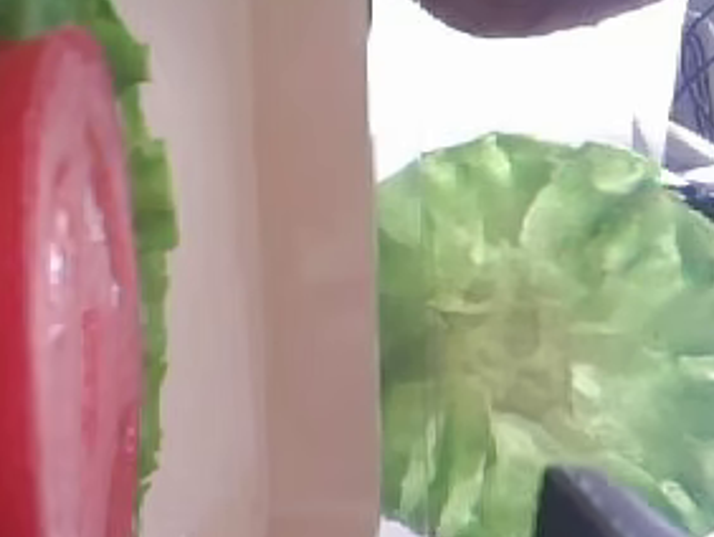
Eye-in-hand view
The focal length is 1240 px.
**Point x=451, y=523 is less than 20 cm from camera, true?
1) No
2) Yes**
1

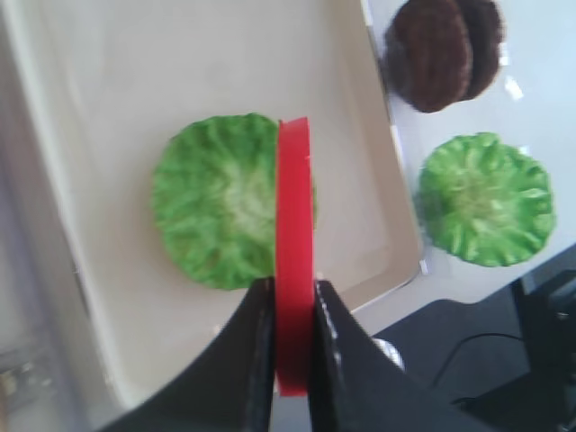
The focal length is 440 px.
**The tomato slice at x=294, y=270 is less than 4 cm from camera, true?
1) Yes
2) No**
2

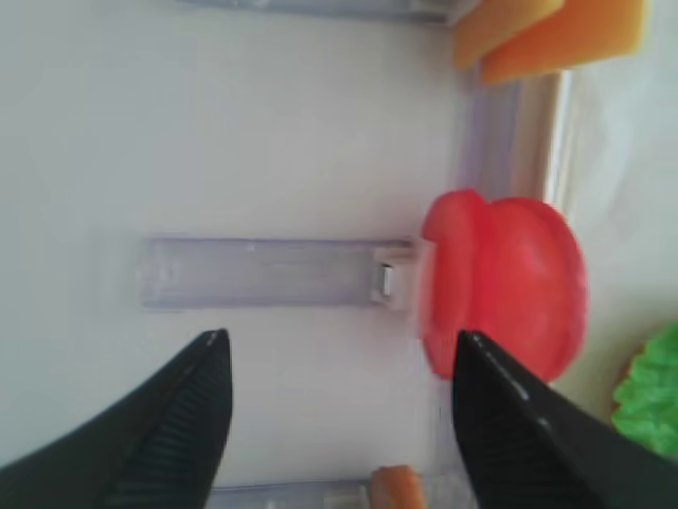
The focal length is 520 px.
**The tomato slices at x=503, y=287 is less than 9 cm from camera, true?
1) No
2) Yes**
1

